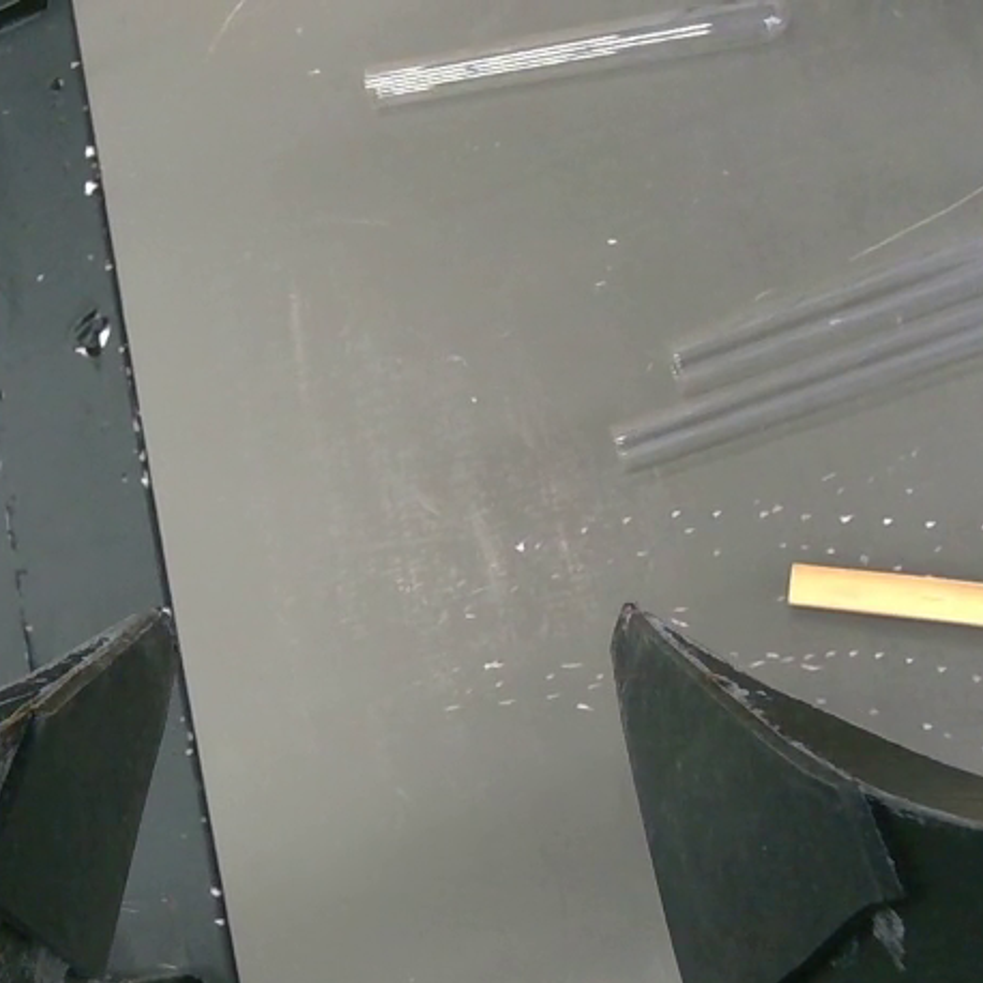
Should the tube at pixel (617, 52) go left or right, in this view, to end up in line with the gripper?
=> left
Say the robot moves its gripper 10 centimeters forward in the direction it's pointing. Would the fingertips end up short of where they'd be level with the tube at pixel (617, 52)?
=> yes
